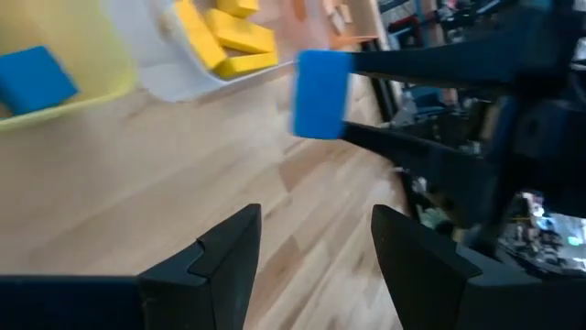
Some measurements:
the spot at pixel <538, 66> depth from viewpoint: 14 centimeters
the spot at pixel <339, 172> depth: 47 centimeters
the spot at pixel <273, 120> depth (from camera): 36 centimeters
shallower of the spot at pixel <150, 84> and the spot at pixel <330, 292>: the spot at pixel <150, 84>
